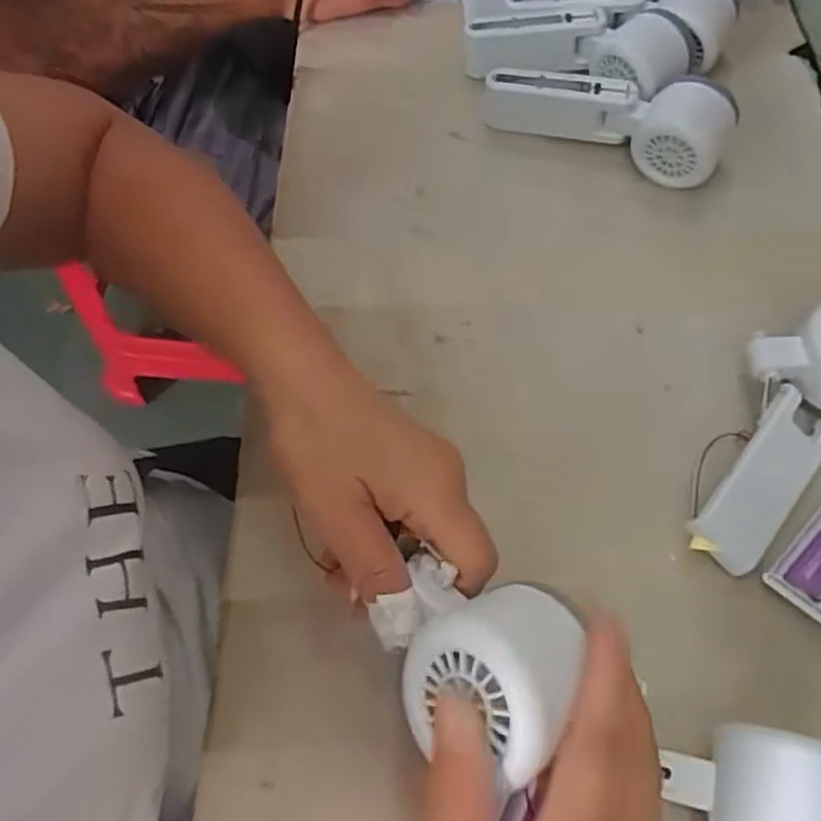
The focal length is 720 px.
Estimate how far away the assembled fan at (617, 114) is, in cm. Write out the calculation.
Edge pixels: (482, 114), (736, 126)
Actual size ≈ 17.7 cm
Size in the image = sqrt((736 - 482)^2 + (126 - 114)^2) = 254 px
Depth = focal length * actual size / size in the image = 720 * 17.7 / 254 = 50.2 cm
